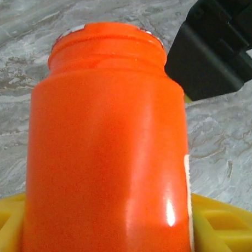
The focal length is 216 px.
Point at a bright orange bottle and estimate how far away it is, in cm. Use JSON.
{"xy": [107, 143], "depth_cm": 5.4}
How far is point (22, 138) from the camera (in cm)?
27.2
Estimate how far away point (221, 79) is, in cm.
14.7
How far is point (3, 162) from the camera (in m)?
0.254
